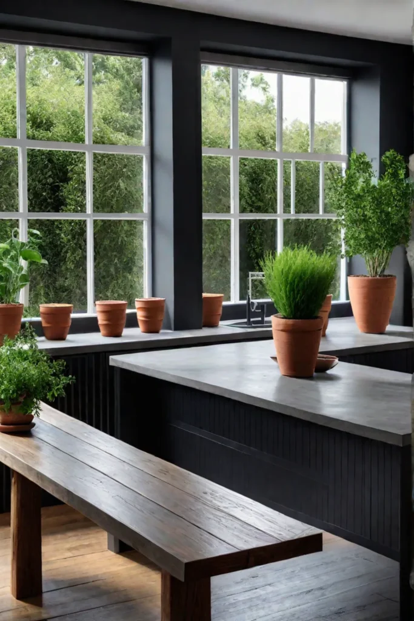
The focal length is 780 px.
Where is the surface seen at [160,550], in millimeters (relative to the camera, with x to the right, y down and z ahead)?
(-115, 589, 1909)

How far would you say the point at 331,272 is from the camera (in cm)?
306

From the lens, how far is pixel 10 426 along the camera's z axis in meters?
3.13

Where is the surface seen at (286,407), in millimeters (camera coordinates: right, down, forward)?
(269, 328, 2635)

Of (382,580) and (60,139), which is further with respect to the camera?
(60,139)

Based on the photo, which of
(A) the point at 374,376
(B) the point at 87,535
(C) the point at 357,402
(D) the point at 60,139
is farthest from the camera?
(D) the point at 60,139

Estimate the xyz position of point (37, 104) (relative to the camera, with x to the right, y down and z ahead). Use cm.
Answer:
(-106, -128, 484)

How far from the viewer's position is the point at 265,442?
3213 mm

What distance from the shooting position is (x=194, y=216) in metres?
5.18

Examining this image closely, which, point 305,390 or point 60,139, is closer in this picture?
point 305,390

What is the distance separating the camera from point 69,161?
4992mm

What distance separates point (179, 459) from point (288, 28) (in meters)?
3.30

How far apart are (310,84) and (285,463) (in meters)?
3.73

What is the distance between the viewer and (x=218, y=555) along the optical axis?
73.2 inches

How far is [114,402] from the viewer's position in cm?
450

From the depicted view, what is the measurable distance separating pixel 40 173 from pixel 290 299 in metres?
2.41

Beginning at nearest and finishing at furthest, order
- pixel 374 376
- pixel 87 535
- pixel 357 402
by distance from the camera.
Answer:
pixel 357 402, pixel 374 376, pixel 87 535

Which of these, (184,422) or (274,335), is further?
(184,422)

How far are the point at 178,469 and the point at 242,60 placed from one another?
3725mm

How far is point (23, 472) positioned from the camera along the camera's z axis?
8.94ft

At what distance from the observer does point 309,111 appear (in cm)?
597

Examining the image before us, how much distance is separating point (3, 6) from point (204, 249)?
205 cm

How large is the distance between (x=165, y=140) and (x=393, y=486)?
10.5ft
